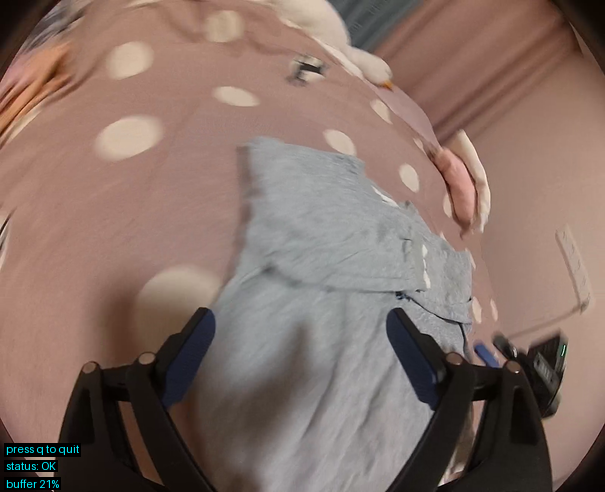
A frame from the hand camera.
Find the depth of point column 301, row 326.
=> 18.0 centimeters
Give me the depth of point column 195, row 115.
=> 23.1 centimeters
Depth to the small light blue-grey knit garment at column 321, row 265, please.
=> 20.8 centimeters
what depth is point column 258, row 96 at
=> 32.1 centimeters
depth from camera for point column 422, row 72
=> 88.2 centimeters
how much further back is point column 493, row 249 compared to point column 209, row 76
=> 67.3 centimeters
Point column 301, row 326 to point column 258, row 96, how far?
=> 35.1 centimeters
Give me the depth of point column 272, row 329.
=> 16.6 centimeters
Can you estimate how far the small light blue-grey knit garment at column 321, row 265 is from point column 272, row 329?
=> 7.4 centimeters
